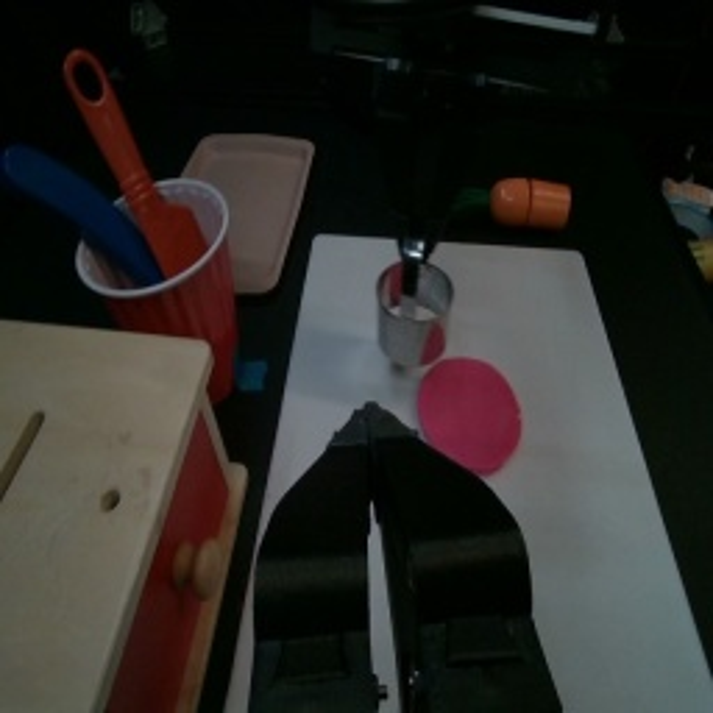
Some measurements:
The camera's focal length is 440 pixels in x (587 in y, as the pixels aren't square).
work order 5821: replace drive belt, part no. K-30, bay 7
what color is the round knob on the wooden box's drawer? light wood brown
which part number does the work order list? The part number listed is K-30.
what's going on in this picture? a black gripper reaches over a white board with a flat pink disc and a small metal cup-like cylinder on it, with a cup of utensils and a wooden box off to the left.
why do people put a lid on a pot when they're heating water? A lid keeps the heat in, so the water boils faster.
If you stretched a string from the spot at column 221, row 516 straight to the cutting board near column 597, row 488, how long would it be? Tell me briefly. Close to 10.3 inches.
whether the spot at column 12, row 374 is farther from the viewer than the cutting board near column 597, row 488 No
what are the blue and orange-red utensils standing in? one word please cup
